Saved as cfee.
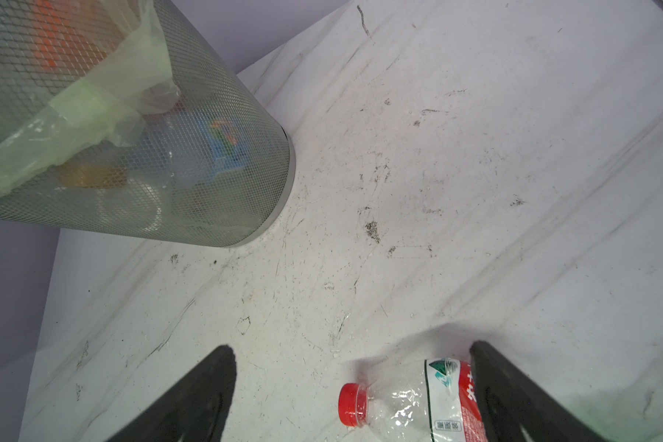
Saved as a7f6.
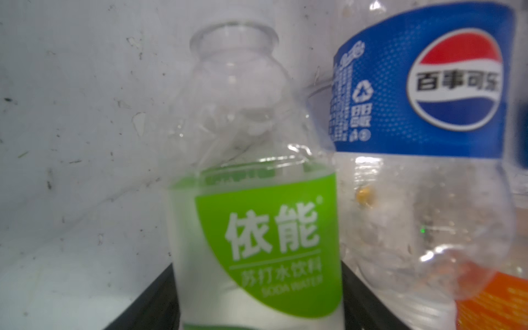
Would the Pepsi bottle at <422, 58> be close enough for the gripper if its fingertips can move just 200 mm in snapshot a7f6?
yes
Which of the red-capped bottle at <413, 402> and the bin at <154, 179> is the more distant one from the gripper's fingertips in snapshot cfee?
the bin
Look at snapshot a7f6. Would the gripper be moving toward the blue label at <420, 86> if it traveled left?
no
